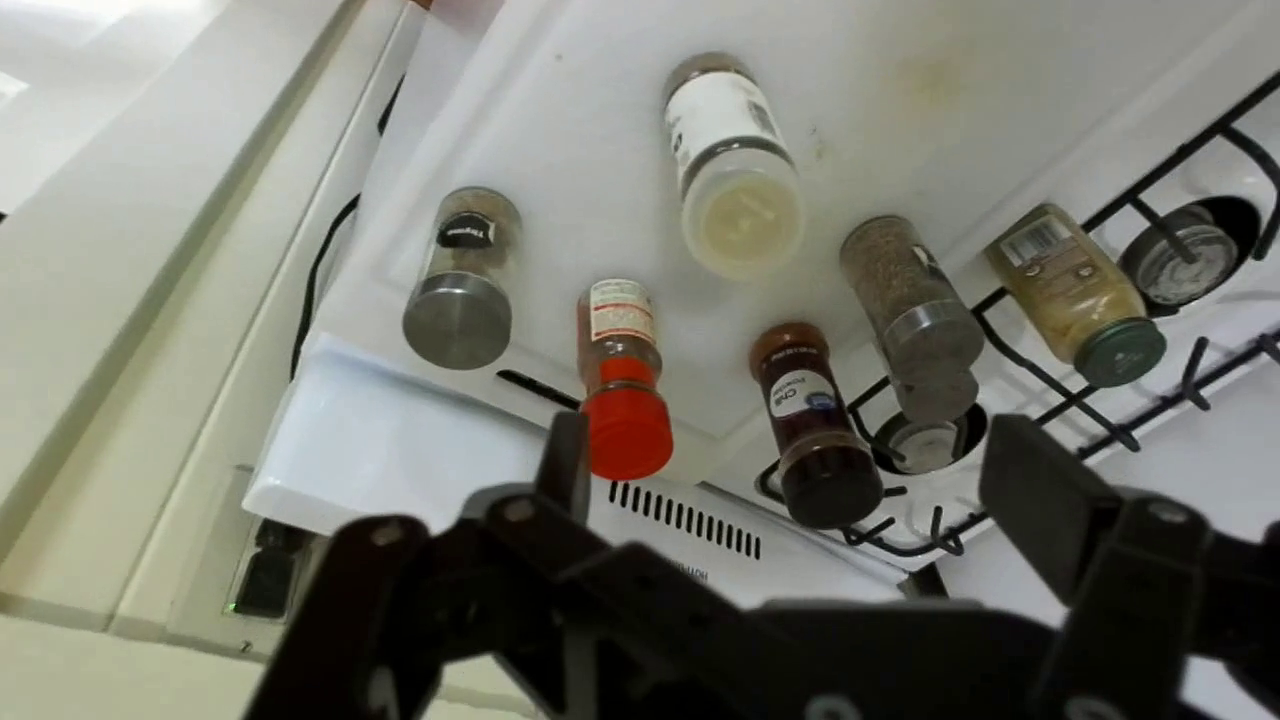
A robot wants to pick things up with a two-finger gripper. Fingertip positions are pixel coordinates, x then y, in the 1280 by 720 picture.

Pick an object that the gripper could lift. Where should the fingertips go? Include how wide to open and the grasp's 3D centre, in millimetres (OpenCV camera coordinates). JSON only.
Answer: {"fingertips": [[386, 275], [535, 302]], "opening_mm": 65, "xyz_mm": [-81, -33, 328]}

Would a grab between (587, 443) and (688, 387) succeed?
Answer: Yes

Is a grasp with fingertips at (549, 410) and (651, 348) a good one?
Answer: No

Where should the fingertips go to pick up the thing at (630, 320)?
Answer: [[575, 411], [689, 401]]

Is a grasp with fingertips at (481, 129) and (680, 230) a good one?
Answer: No

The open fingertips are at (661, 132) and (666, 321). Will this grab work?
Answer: No

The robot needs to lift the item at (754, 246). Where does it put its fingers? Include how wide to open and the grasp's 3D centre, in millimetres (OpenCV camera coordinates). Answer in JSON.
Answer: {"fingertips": [[652, 219], [820, 154]], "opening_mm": 67, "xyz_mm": [34, -66, 278]}

